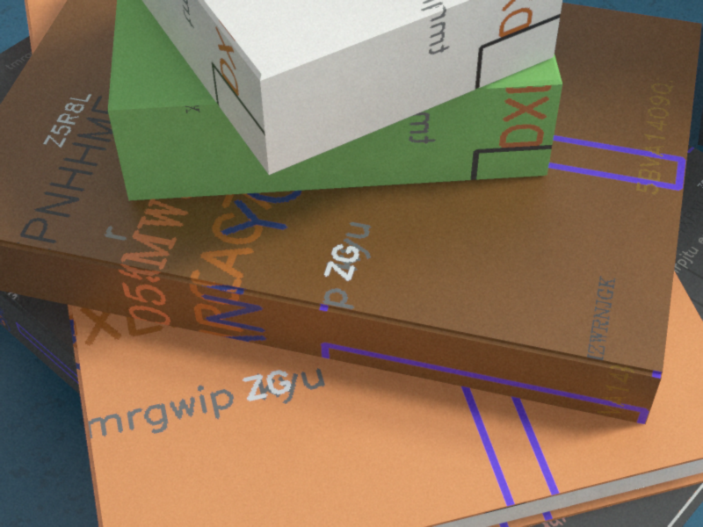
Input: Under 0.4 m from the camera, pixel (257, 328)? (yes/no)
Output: Yes.
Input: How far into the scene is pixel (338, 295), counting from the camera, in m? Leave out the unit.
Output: 0.271
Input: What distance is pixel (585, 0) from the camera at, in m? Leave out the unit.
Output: 0.424
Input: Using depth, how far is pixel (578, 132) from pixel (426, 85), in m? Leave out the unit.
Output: 0.063
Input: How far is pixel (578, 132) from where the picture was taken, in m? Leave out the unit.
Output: 0.304
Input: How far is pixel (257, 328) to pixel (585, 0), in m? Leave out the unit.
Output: 0.208
